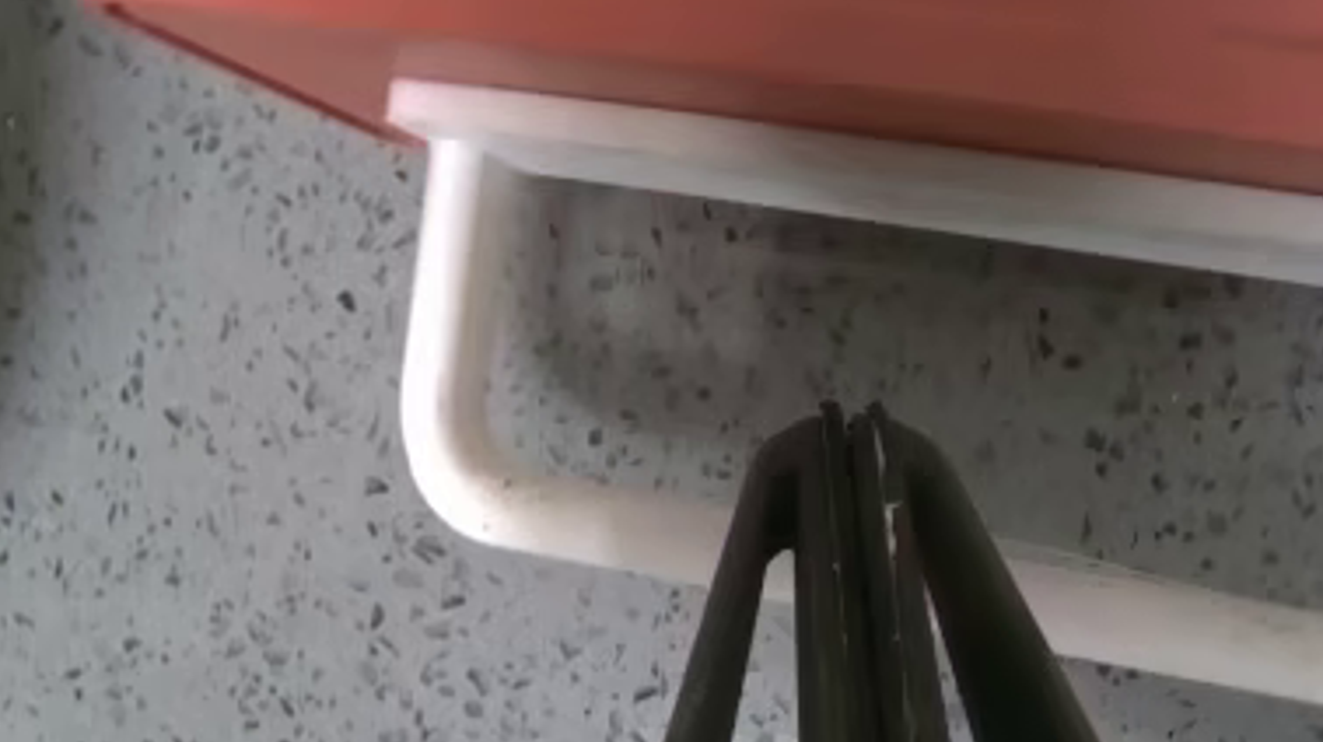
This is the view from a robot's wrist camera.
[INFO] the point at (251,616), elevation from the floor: 0.0 centimetres
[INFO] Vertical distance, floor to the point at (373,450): 0.0 centimetres
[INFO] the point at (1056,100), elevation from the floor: 7.7 centimetres
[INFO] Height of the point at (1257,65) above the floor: 7.7 centimetres
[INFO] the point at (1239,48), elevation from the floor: 7.7 centimetres
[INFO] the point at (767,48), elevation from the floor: 7.7 centimetres
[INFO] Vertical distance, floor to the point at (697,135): 5.8 centimetres
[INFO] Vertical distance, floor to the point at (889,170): 5.7 centimetres
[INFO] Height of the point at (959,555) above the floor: 7.3 centimetres
